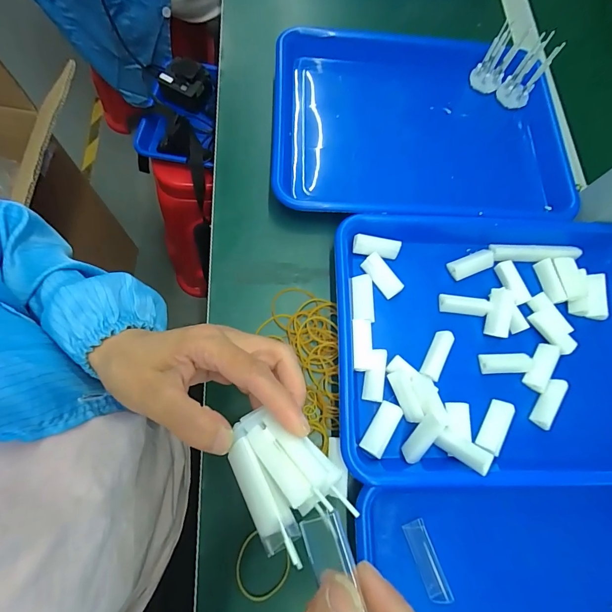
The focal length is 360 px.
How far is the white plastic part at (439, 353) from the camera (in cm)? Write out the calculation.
Edges: (447, 330), (427, 377)
True size ≈ 4.7 cm
Apparent size = √((447 - 427)² + (377 - 330)²) = 51 px
Distance from the camera = focal length · true size / apparent size = 360 · 4.7 / 51 = 33.2 cm
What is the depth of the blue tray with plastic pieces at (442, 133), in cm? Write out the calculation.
Edges: (272, 120), (560, 130)
True size ≈ 34.0 cm
Apparent size = √((560 - 272)² + (130 - 120)²) = 288 px
Distance from the camera = focal length · true size / apparent size = 360 · 34.0 / 288 = 42.5 cm
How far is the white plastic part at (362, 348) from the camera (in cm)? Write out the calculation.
Edges: (361, 319), (362, 371)
True size ≈ 4.9 cm
Apparent size = √((362 - 361)² + (371 - 319)²) = 52 px
Distance from the camera = focal length · true size / apparent size = 360 · 4.9 / 52 = 33.9 cm
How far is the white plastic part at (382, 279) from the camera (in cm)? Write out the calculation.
Edges: (367, 257), (397, 294)
True size ≈ 4.8 cm
Apparent size = √((397 - 367)² + (294 - 257)²) = 48 px
Distance from the camera = focal length · true size / apparent size = 360 · 4.8 / 48 = 36.0 cm
